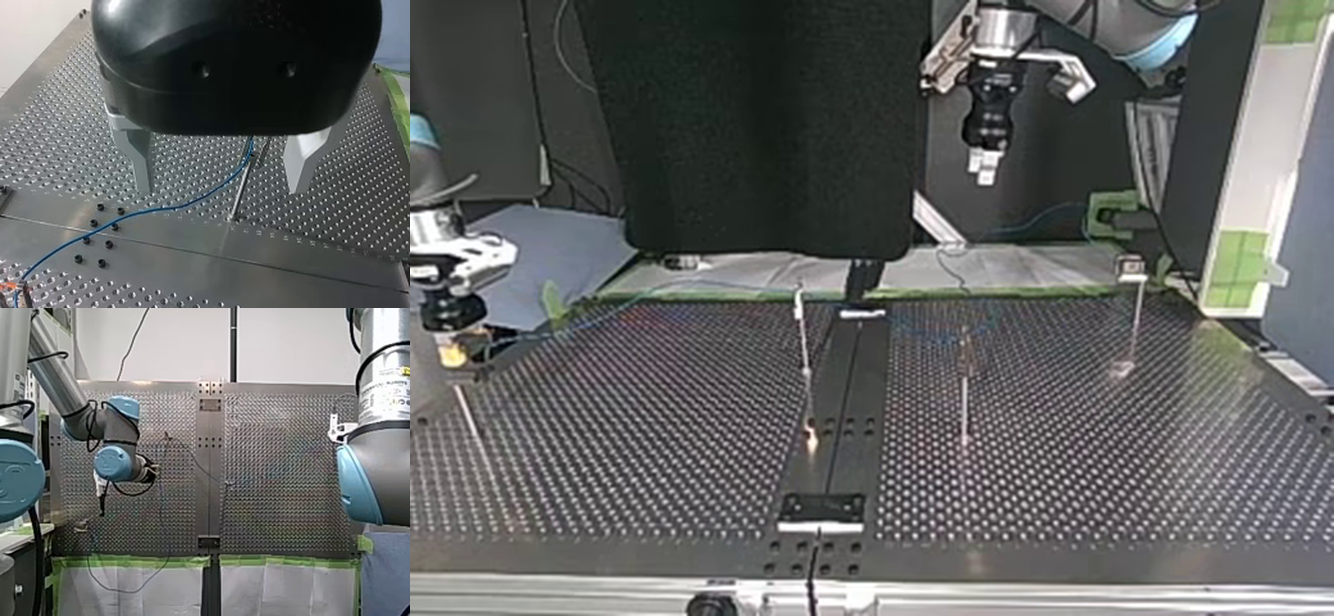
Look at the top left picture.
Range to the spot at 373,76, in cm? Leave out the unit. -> 103.3
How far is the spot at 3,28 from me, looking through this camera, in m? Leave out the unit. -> 1.652
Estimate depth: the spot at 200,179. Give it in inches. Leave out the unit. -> 25.3
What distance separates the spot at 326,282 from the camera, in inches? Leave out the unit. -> 20.8
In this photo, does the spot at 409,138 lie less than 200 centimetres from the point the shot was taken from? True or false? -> true
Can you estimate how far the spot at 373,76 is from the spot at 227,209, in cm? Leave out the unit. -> 65.5
